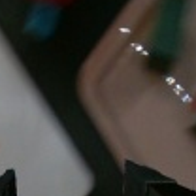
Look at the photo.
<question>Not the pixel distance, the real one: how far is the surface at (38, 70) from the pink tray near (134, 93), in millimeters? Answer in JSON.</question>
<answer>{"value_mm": 85}</answer>
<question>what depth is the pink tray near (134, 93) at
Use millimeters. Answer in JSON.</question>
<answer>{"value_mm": 256}</answer>
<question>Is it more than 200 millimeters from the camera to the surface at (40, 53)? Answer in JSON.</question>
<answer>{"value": true}</answer>
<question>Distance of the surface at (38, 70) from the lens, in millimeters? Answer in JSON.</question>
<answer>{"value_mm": 264}</answer>
